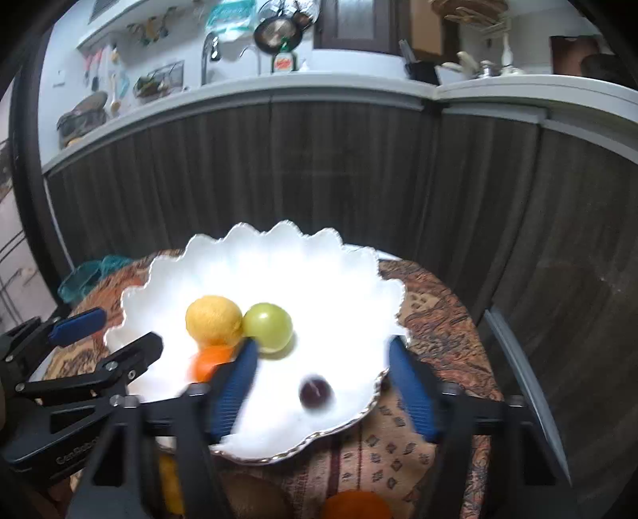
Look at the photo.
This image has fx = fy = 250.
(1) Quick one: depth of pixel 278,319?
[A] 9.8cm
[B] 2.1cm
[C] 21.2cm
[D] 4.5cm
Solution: C
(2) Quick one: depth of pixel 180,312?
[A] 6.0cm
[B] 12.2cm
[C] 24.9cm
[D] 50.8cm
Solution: C
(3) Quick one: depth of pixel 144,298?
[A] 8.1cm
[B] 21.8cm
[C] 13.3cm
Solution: B
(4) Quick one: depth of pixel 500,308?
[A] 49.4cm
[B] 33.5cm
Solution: B
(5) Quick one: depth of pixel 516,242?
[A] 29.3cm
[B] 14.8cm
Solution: A
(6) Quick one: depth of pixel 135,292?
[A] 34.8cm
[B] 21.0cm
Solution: B
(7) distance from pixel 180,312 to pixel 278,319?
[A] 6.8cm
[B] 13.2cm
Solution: B
